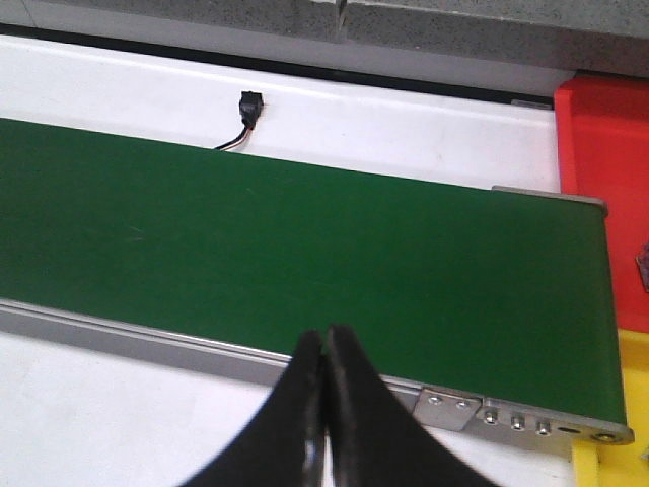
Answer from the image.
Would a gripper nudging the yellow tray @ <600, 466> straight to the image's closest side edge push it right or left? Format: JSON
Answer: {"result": "right"}
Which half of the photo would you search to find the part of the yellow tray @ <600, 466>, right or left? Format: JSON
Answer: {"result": "right"}
